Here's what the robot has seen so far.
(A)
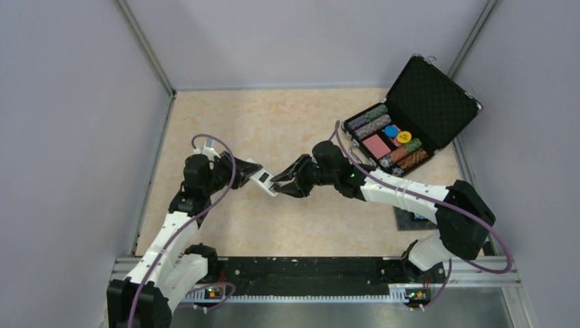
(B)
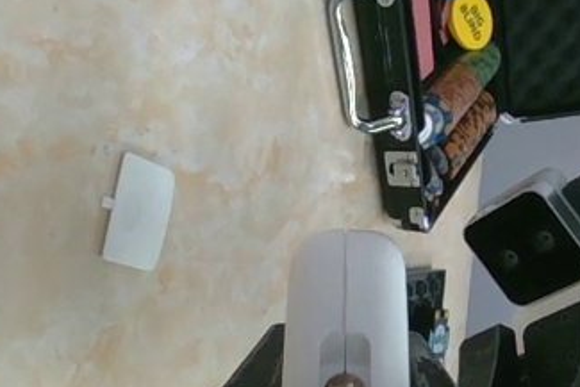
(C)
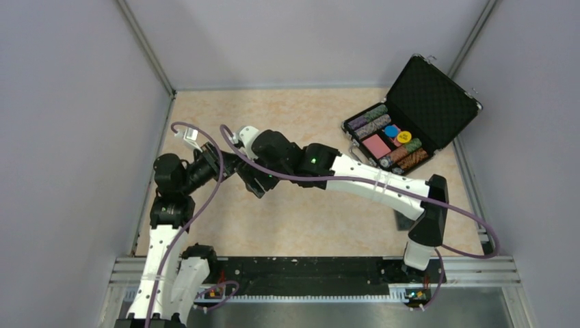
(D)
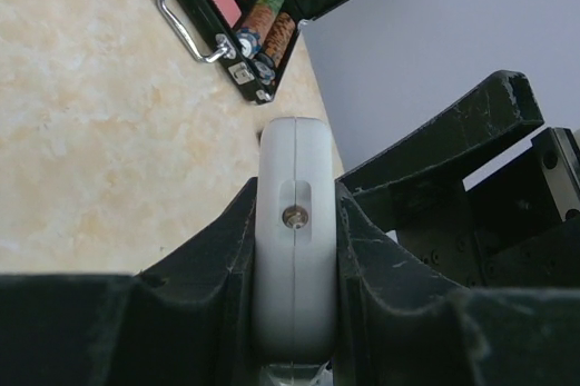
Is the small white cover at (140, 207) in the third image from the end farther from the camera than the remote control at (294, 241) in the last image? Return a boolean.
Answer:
true
